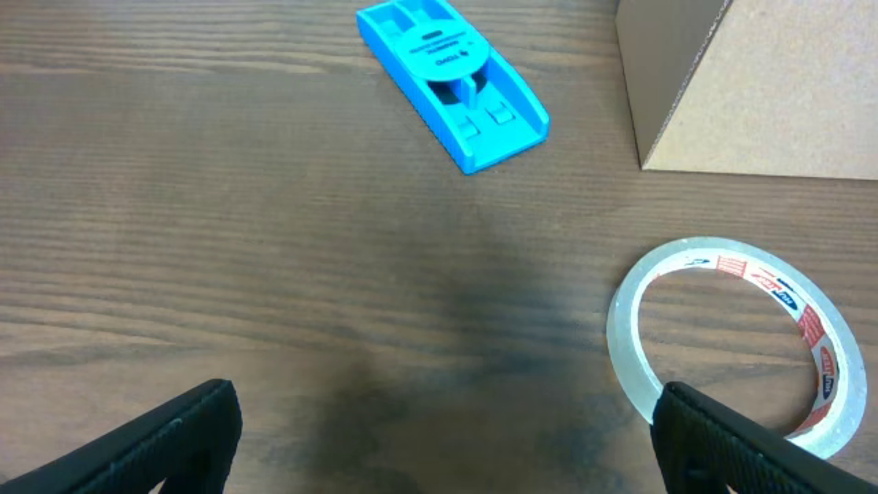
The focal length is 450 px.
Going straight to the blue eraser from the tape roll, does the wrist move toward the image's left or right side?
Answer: Left
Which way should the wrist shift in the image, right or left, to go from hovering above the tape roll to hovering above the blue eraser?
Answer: Left
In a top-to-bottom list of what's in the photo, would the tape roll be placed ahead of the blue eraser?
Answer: No
